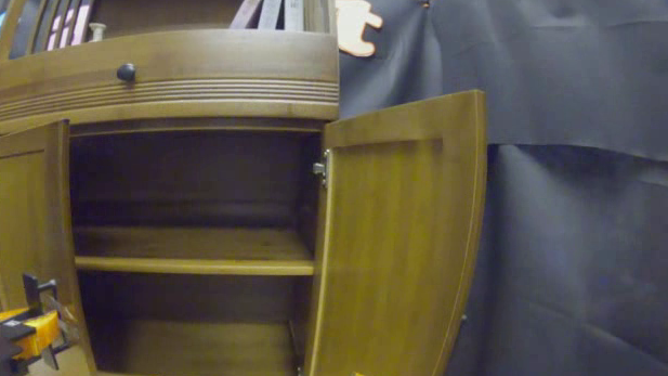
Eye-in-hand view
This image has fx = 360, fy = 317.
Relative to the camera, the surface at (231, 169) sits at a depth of 30.0 inches.
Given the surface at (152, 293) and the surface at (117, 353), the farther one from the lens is the surface at (152, 293).
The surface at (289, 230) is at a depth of 28.0 inches.
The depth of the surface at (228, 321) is 30.8 inches.
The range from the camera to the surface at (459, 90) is 44.4 inches.
